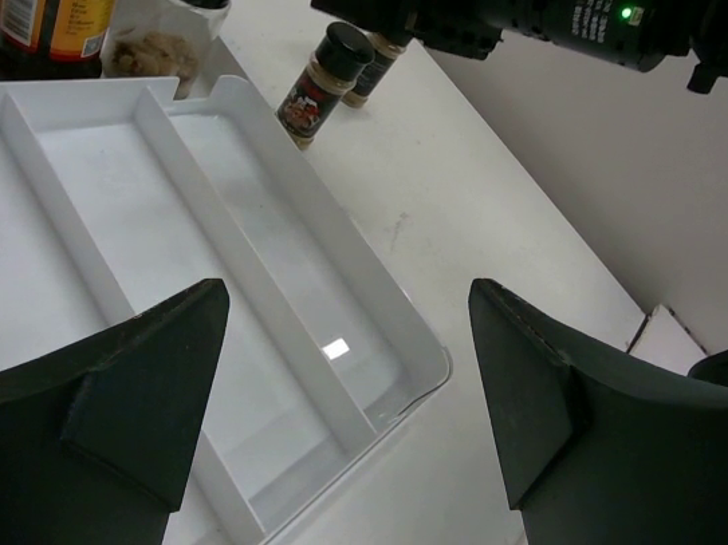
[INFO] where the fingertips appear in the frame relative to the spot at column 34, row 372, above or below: above
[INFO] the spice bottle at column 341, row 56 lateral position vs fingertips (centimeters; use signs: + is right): -1
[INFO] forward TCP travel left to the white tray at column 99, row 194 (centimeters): 13
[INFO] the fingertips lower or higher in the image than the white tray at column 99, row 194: lower
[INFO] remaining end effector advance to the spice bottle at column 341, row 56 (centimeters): 25
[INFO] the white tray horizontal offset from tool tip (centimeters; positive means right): -15
